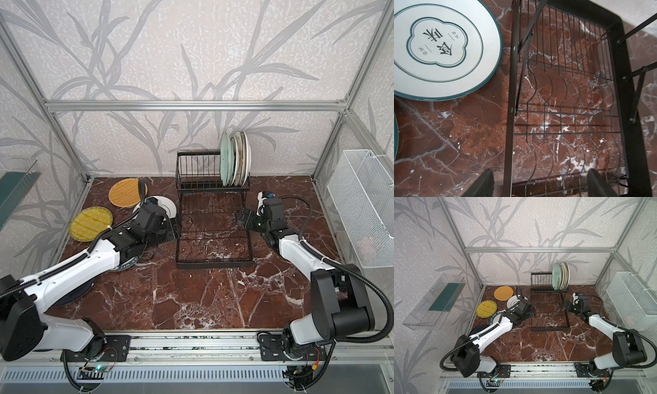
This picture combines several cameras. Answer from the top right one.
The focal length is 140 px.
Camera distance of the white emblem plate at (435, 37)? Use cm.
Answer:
around 23.5cm
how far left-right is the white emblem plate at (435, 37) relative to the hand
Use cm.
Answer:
17.8cm left
